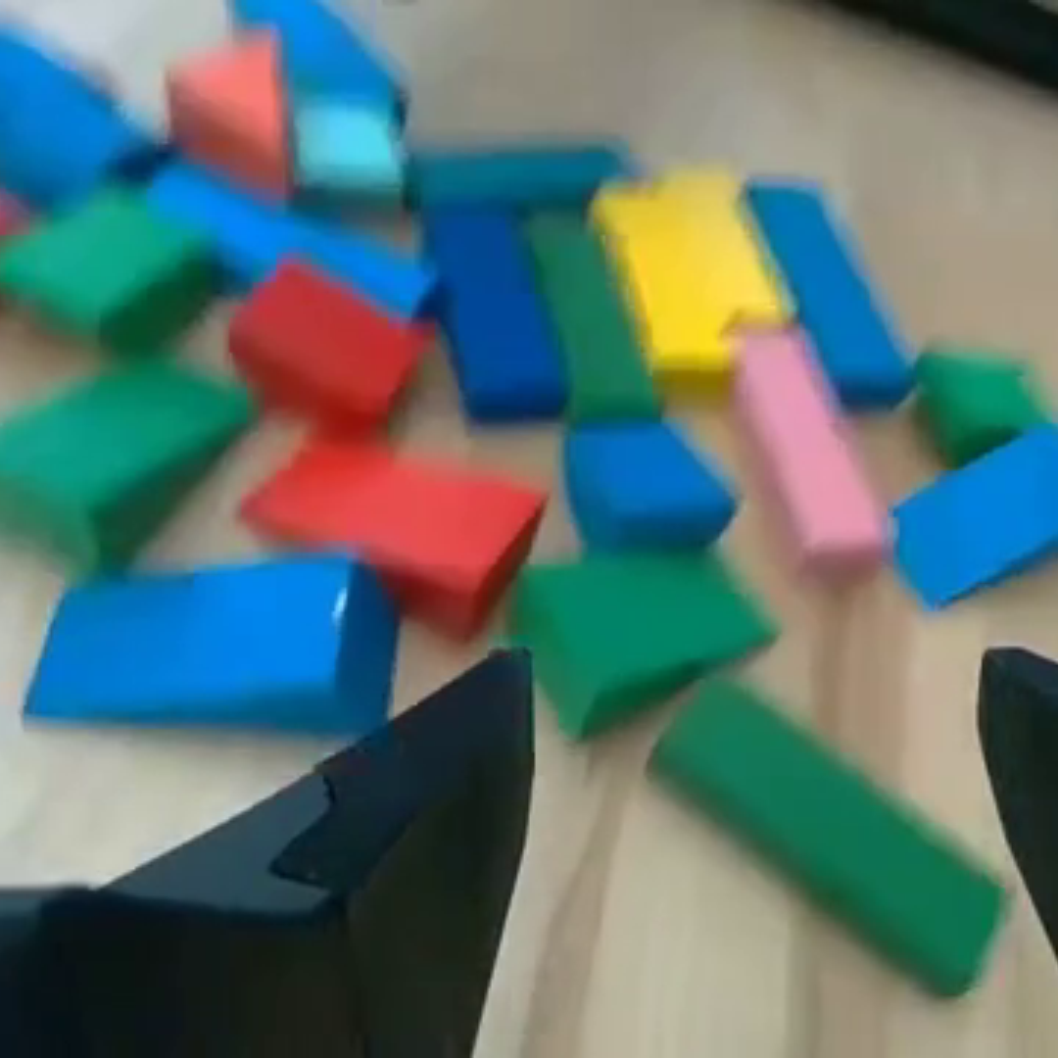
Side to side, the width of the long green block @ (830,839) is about 0.025 meters.
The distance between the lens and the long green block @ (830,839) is 0.183 meters.
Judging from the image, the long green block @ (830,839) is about 0.074 meters long.
